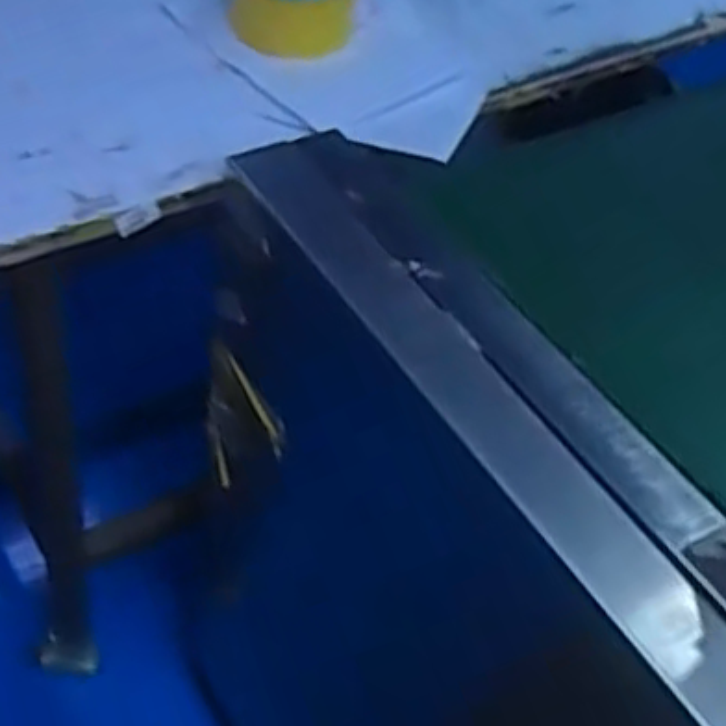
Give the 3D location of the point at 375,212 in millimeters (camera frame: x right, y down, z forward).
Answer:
(7, -101, 736)

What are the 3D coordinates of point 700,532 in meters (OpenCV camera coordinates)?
(0.170, 0.086, 0.570)

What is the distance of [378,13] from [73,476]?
34.85 inches

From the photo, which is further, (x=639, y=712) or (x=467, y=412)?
(x=639, y=712)

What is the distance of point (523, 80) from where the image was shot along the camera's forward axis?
0.885 metres

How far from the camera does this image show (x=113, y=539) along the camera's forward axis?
1.156 m

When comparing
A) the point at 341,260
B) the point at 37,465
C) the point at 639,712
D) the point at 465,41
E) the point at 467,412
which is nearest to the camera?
the point at 467,412

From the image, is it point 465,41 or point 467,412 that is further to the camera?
point 465,41

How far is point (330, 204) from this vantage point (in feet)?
2.402

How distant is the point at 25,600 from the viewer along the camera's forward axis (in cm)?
160.5

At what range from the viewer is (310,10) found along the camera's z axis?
34.22 inches

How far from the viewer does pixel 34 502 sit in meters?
1.563

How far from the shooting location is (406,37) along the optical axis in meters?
0.903

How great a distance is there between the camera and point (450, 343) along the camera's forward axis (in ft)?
2.084

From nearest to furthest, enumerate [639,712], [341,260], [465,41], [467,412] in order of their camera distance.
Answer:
[467,412] → [341,260] → [465,41] → [639,712]

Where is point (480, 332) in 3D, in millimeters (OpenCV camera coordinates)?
(68, -18, 648)

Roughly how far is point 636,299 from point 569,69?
0.689 ft

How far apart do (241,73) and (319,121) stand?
81 mm

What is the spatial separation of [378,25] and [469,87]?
0.114 m

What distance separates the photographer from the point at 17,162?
0.733 meters

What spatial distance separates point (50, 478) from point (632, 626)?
113.9 cm

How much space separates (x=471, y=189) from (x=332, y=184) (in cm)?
11.4

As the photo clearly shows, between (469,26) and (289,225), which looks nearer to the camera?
(289,225)
